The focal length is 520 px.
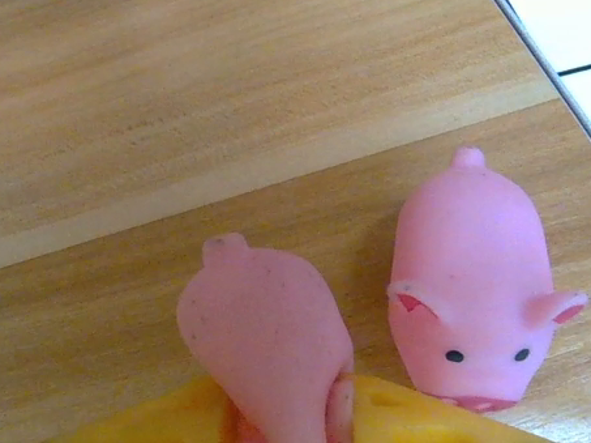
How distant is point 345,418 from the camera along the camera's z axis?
0.08 meters

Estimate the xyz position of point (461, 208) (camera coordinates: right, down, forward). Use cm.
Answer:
(3.2, -0.3, 10.0)

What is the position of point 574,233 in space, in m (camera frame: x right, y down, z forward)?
(0.064, 0.003, 0.120)

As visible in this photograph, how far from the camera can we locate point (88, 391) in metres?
0.12

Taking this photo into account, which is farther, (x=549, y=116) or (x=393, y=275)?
(x=549, y=116)

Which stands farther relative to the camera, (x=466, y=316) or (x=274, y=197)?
(x=274, y=197)

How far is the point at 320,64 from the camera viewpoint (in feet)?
0.50

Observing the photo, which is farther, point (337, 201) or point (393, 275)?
point (337, 201)

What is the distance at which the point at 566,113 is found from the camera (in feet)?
0.44

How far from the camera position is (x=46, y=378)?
0.12 metres

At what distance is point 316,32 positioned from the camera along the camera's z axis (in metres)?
0.16

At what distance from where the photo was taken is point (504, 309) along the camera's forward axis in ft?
0.30

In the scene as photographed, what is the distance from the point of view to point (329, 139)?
0.463 feet

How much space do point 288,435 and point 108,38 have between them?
5.80 inches

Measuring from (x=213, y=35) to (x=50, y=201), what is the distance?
7.3 cm

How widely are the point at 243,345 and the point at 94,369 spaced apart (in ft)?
0.19

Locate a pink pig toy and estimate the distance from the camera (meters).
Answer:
[269,332], 0.082 meters
